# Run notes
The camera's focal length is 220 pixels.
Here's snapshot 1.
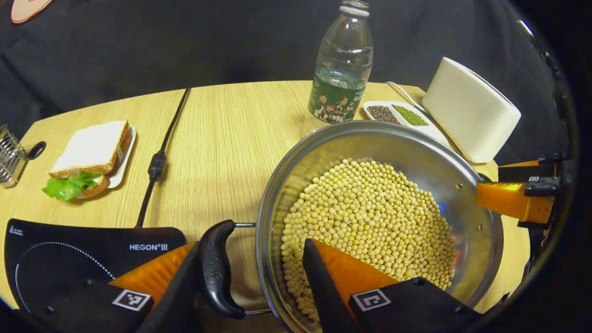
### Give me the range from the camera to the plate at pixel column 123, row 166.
In camera coordinates, the plate at pixel column 123, row 166 has a depth of 11.9 cm.

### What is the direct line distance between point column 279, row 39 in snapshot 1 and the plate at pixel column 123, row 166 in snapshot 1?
The real-world distance between point column 279, row 39 in snapshot 1 and the plate at pixel column 123, row 166 in snapshot 1 is approximately 30.8 cm.

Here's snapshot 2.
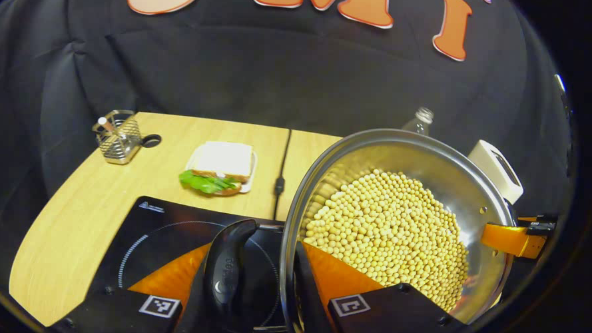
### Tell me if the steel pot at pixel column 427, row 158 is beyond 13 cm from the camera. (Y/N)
Y

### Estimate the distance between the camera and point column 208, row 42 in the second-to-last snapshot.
The z-distance from the camera to point column 208, row 42 in the second-to-last snapshot is 25.1 cm.

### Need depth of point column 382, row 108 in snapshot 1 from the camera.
Looking through the camera, point column 382, row 108 in snapshot 1 is about 23.7 cm away.

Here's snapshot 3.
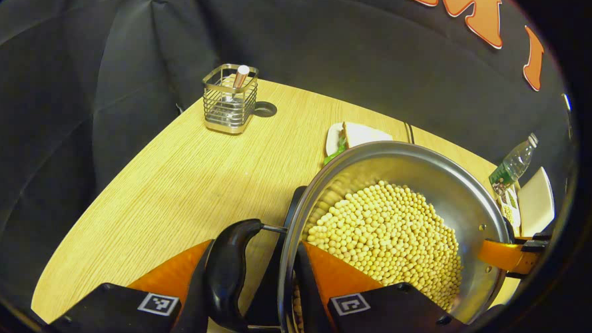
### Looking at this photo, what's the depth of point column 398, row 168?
The z-distance from the camera to point column 398, row 168 is 22.1 cm.

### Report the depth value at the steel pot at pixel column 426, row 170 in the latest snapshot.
Seen from the camera, the steel pot at pixel column 426, row 170 in the latest snapshot lies at a depth of 21.9 cm.

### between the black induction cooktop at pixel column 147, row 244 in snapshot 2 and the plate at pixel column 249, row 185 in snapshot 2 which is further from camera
Comparing how far the black induction cooktop at pixel column 147, row 244 in snapshot 2 and the plate at pixel column 249, row 185 in snapshot 2 are from the camera, the farther is the plate.

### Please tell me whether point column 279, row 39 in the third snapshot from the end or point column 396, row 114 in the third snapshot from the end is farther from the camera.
Seen from the camera, of point column 279, row 39 in the third snapshot from the end and point column 396, row 114 in the third snapshot from the end the further one is point column 279, row 39 in the third snapshot from the end.

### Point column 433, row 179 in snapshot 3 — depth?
The scene depth at point column 433, row 179 in snapshot 3 is 22.0 cm.

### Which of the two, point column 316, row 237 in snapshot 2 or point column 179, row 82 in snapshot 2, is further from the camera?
Given point column 316, row 237 in snapshot 2 and point column 179, row 82 in snapshot 2, the farther one from the lens is point column 179, row 82 in snapshot 2.

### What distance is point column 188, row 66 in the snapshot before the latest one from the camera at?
The distance between the lens and point column 188, row 66 in the snapshot before the latest one is 35.7 cm.

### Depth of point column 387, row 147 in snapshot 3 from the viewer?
The estimated depth of point column 387, row 147 in snapshot 3 from the camera is 20.3 cm.

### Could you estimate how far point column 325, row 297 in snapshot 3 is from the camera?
Point column 325, row 297 in snapshot 3 appears at a camera distance of 7.8 cm.

